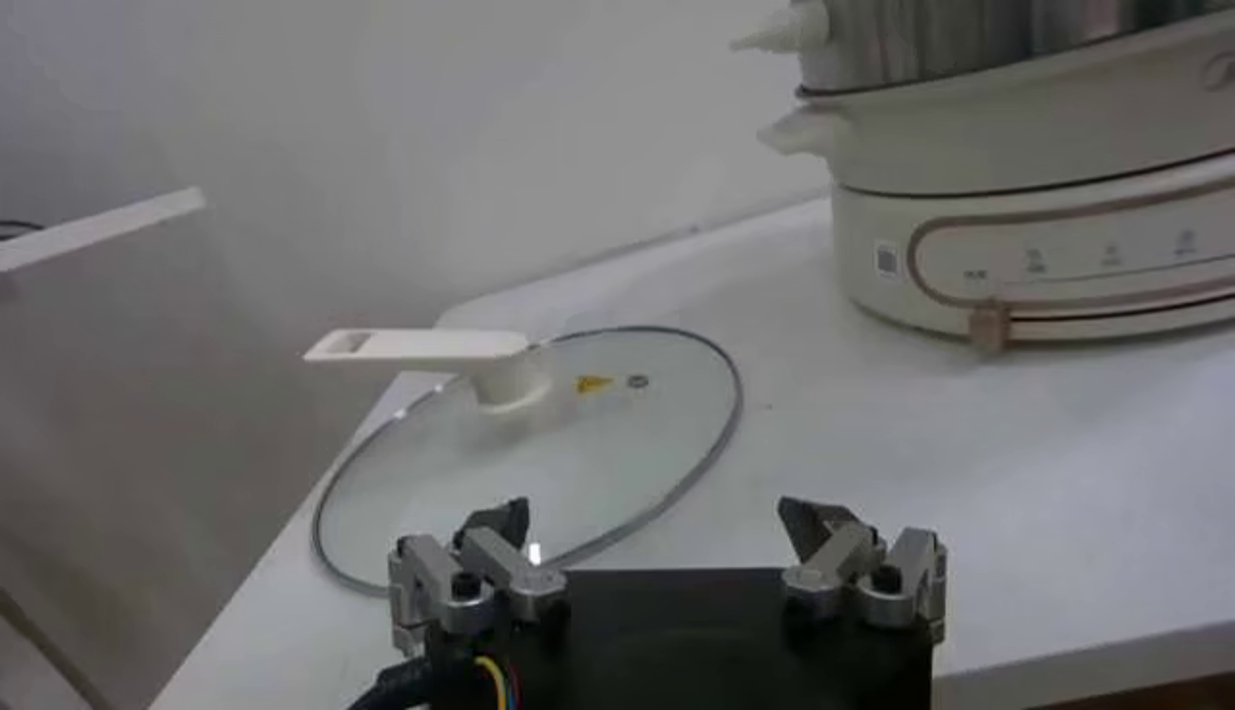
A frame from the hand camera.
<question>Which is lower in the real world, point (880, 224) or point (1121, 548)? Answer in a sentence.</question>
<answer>Point (1121, 548) is lower.</answer>
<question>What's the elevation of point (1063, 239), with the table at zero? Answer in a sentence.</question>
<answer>Its height is 7.0 centimetres.</answer>
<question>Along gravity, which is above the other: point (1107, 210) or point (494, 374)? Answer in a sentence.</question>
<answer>It's point (1107, 210).</answer>
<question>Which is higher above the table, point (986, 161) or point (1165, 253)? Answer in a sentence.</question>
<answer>It's point (986, 161).</answer>
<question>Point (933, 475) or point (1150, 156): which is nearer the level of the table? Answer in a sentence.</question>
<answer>Point (933, 475) is lower.</answer>
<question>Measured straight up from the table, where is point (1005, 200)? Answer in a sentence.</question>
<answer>Its height is 9.1 centimetres.</answer>
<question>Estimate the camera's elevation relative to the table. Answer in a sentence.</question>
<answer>It's 20.0 centimetres up.</answer>
